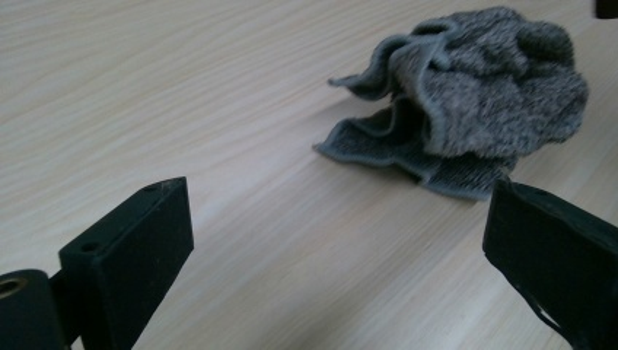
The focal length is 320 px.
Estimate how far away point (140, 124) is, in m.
0.186
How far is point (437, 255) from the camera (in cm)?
16.5
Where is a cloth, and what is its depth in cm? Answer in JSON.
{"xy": [468, 95], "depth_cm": 15.5}
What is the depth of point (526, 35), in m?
0.159
